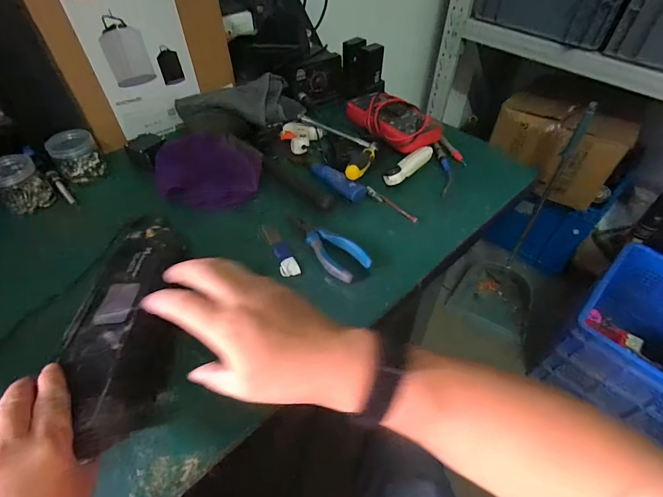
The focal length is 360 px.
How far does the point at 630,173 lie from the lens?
5.297 feet

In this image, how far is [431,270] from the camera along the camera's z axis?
0.464 m

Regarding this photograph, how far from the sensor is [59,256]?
49.3cm

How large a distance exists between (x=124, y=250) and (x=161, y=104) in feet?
1.143

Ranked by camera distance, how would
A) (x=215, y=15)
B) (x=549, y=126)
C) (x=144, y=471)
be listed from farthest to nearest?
1. (x=549, y=126)
2. (x=215, y=15)
3. (x=144, y=471)

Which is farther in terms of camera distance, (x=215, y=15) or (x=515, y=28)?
(x=515, y=28)

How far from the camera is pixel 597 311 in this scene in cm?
127.5

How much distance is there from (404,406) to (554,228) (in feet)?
4.342

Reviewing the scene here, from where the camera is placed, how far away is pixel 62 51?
0.515m

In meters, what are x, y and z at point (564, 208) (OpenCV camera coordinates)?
(0.823, -0.143, 1.259)

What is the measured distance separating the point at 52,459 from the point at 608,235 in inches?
71.49

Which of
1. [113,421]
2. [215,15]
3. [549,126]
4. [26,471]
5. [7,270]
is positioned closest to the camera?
[26,471]

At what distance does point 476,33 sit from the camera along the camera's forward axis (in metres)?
1.266

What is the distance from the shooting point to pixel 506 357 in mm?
1368

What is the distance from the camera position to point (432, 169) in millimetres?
600

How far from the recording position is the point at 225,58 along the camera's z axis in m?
0.664

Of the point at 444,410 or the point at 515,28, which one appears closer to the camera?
the point at 444,410

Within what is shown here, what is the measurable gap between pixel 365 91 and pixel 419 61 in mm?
859

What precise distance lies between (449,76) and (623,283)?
97.1 cm

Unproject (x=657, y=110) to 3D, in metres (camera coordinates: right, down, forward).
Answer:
(0.983, -0.415, 1.075)

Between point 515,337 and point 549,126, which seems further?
point 515,337

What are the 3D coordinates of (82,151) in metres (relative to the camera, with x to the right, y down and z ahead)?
(-0.380, -0.147, 0.543)

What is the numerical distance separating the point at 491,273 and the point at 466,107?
2.889 ft
